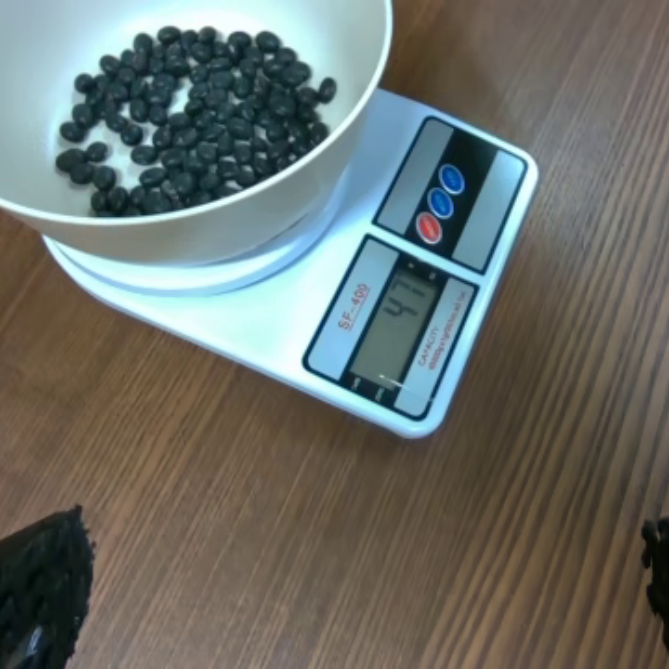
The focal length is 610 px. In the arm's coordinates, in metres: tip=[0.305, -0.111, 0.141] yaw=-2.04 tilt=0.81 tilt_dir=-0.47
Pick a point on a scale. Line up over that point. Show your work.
Scale: pixel (348, 307)
Where the gripper would land: (381, 555)
Error right in the image ≈ -0.015 m
Error up in the image ≈ 0.099 m
Image right, in the arm's axes = (cos(yaw), sin(yaw)) = (cos(-2.04), sin(-2.04)) = (-0.452, -0.892)
Image up, in the arm's axes = (-sin(yaw), cos(yaw)) = (0.892, -0.452)
Move = error right × image right + error up × image up = -0.015 × (-0.452, -0.892) + 0.099 × (0.892, -0.452) = (0.095, -0.031) m
New position = tip + move = (0.305, -0.111) + (0.095, -0.031) = (0.400, -0.142) m
Length of the move = √(0.095² + (-0.031)²) = 0.100 m
Already lined up (within 0.02 m)? 0.100 ≥ 0.02, so no
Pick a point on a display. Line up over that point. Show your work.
Display: pixel (409, 298)
Where the gripper would land: (381, 555)
Error right in the image ≈ 0.011 m
Error up in the image ≈ 0.105 m
Image right, in the arm's axes = (cos(yaw), sin(yaw)) = (cos(-2.04), sin(-2.04)) = (-0.452, -0.892)
Image up, in the arm's axes = (-sin(yaw), cos(yaw)) = (0.892, -0.452)
Move = error right × image right + error up × image up = 0.011 × (-0.452, -0.892) + 0.105 × (0.892, -0.452) = (0.089, -0.057) m
New position = tip + move = (0.305, -0.111) + (0.089, -0.057) = (0.394, -0.168) m
Length of the move = √(0.089² + (-0.057)²) = 0.106 m
Already lined up (within 0.02 m)? 0.106 ≥ 0.02, so no
